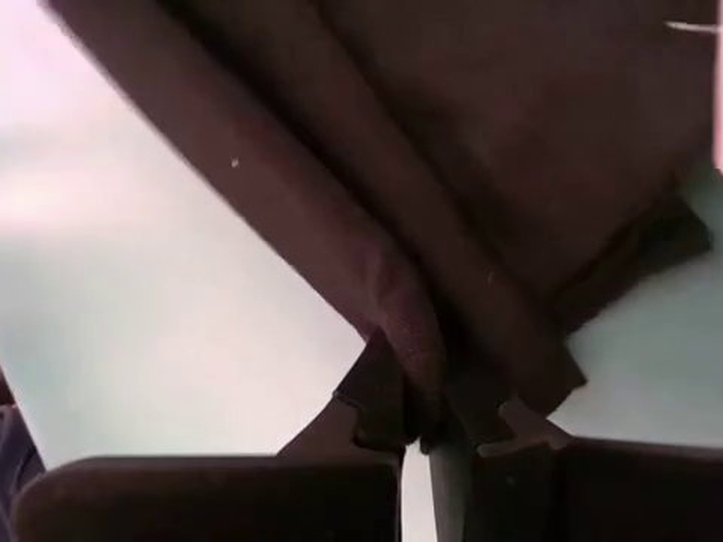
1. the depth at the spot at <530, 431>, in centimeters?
Looks like 6.3 centimeters.
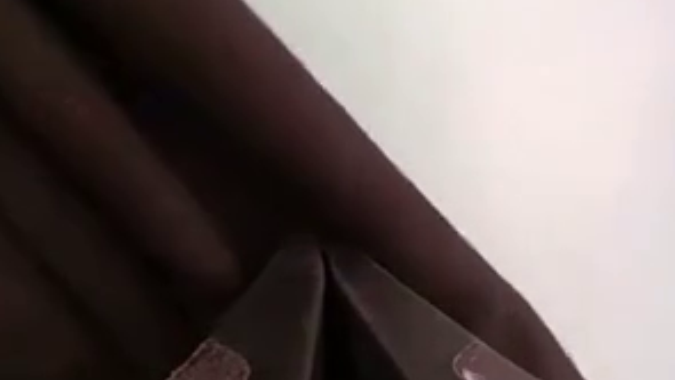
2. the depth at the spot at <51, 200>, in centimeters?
Looks like 9.9 centimeters.
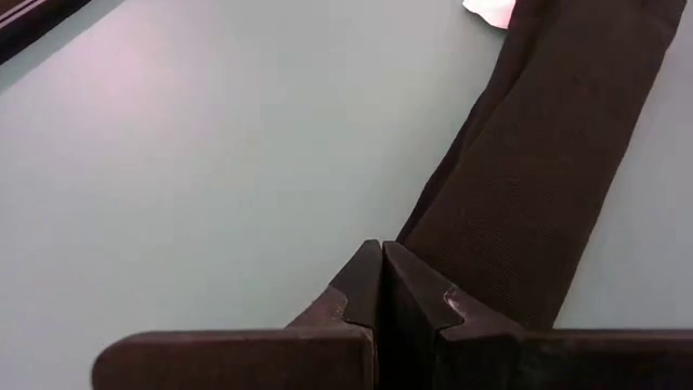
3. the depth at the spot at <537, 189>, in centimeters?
Looks like 13.3 centimeters.
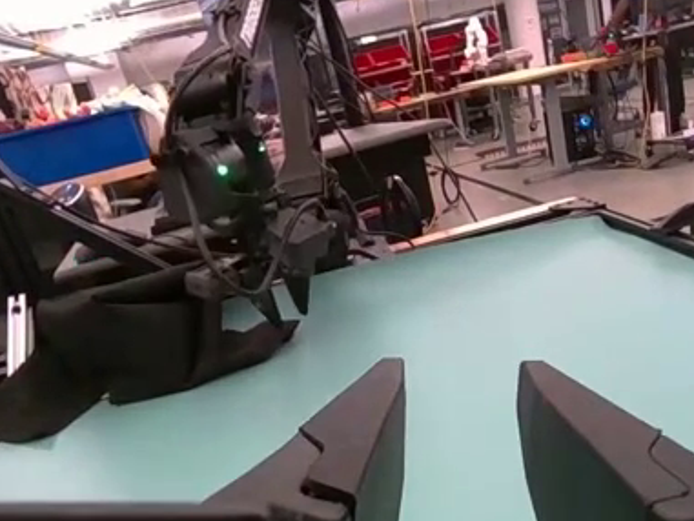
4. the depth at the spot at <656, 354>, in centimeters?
Looks like 42.7 centimeters.
